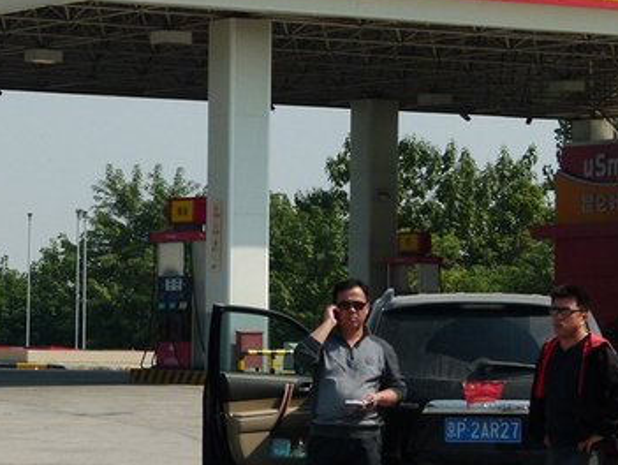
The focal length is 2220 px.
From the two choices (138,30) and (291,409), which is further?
(138,30)

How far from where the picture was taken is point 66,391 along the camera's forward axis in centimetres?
3651

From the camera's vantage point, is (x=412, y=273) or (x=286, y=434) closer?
(x=286, y=434)

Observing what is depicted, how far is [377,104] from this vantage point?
173 ft

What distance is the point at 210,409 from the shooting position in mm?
13676

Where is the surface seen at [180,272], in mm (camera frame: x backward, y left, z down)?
(-40528, 2354, 726)

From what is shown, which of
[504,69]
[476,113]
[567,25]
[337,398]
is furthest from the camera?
[476,113]

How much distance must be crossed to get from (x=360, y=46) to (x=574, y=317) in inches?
1274

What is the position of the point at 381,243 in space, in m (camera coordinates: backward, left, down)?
(-50.86, -1.65, 0.26)

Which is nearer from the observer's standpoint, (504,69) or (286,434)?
(286,434)

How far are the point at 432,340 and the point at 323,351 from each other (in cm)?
88

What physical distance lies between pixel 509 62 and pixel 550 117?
10883mm

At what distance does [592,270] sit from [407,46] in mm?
10913

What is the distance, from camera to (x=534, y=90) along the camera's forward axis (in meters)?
51.8

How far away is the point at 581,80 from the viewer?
4928 centimetres

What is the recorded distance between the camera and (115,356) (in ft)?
221

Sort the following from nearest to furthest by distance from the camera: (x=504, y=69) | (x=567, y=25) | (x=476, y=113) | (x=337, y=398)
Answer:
(x=337, y=398) → (x=567, y=25) → (x=504, y=69) → (x=476, y=113)

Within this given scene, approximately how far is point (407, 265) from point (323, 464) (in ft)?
124

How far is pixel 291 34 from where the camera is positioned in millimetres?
41638

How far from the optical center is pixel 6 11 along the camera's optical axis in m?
36.3

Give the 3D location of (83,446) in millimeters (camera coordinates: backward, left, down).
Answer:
(-24405, 2490, 2365)

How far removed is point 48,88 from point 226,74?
607 inches

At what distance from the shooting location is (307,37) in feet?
139
